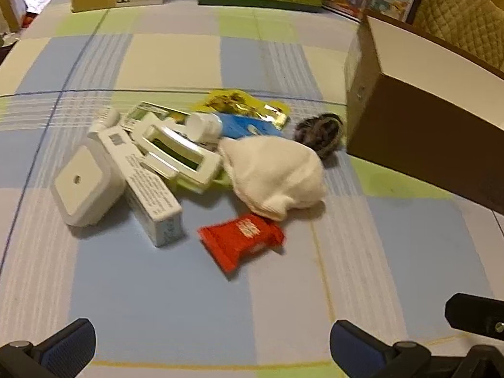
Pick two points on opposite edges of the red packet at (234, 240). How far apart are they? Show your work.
True span ≈ 6.4 cm
Edge pixels: (209, 254), (272, 220)
Span in pixels = sqrt((272 - 209)^2 + (254 - 220)^2) = 72 px
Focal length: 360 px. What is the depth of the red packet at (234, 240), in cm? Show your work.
Depth = focal length * true span / span in pixels = 360 * 6.4 / 72 = 32.0 cm
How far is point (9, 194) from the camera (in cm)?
32.9
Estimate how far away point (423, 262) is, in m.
0.336
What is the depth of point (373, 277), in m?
0.319
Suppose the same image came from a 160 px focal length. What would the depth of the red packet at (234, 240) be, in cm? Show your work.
Depth = focal length * true span / span in pixels = 160 * 6.4 / 72 = 14.2 cm
